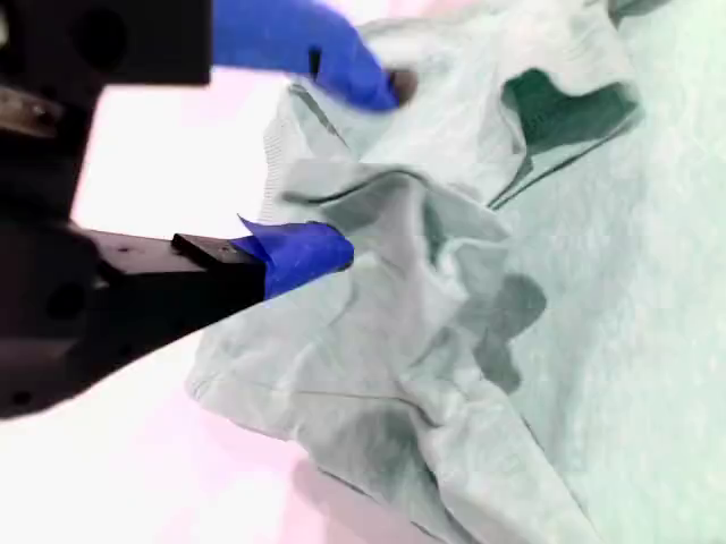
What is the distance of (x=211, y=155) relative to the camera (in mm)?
167

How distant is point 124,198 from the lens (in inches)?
7.99

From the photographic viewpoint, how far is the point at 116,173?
211 mm
